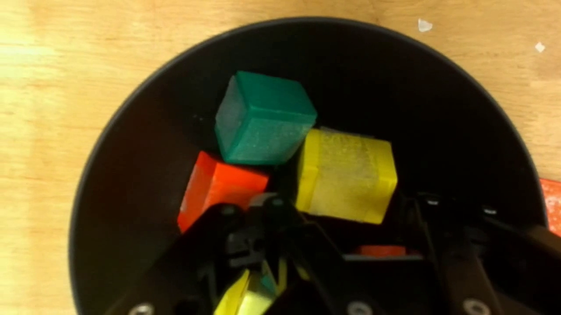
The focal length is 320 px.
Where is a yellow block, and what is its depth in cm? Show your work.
Pixel: (348, 175)
Opposite edges: (299, 167), (396, 185)
Size in the image = √((396 − 299)² + (185 − 167)²) = 99 px
True size ≈ 4.3 cm
Distance from the camera = focal length × true size / size in the image = 320 × 4.3 / 99 = 13.9 cm
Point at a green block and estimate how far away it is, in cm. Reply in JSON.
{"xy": [267, 120], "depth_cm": 12.5}
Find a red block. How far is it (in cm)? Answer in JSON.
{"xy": [219, 188], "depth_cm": 13.6}
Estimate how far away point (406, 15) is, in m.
0.169
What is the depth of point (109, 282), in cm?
12.8
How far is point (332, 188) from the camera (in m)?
0.137
